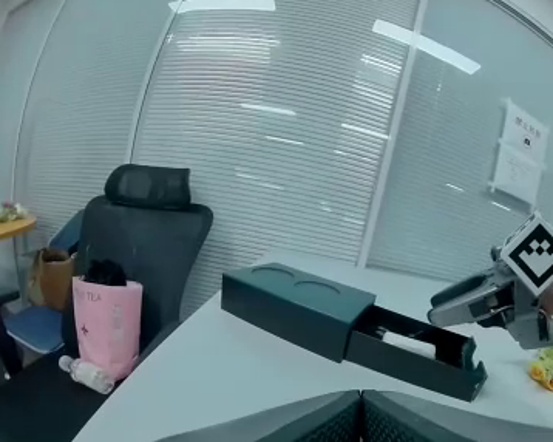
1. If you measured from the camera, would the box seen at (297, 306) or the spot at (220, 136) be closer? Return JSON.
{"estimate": "box seen at (297, 306)"}
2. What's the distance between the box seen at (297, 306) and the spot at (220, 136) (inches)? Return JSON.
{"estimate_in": 35.2}
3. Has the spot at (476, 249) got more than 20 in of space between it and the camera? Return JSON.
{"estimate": true}
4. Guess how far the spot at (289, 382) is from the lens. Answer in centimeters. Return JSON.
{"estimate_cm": 24.4}
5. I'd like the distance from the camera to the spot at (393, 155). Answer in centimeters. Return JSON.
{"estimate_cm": 91.8}
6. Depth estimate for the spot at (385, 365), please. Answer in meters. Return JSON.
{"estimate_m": 0.251}
